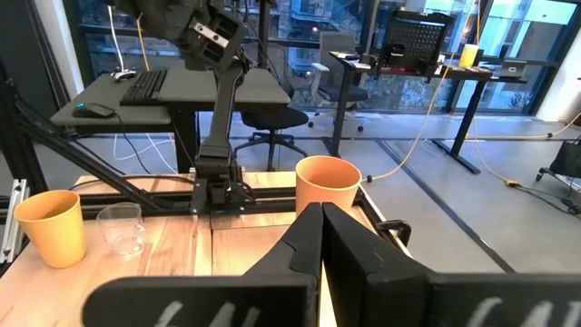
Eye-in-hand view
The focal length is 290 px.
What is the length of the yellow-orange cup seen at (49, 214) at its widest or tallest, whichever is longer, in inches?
approx. 5.4 in
